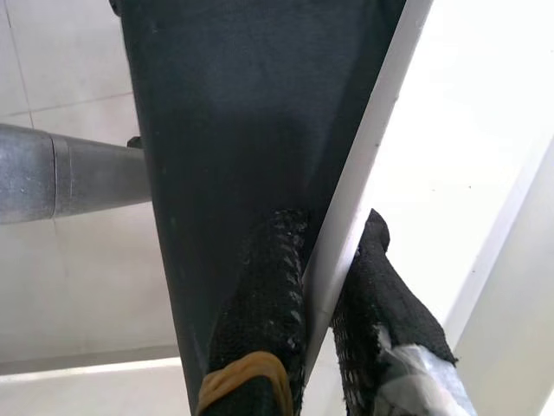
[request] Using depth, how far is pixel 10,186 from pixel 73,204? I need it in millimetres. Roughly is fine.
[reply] 53
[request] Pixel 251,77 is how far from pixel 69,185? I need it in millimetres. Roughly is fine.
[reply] 244
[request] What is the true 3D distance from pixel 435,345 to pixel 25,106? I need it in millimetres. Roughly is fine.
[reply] 1010
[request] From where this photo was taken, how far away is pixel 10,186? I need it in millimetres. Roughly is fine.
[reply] 245
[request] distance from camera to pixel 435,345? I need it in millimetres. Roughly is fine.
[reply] 57
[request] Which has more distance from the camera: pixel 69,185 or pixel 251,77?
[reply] pixel 69,185
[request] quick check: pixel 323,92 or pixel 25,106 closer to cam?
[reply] pixel 323,92
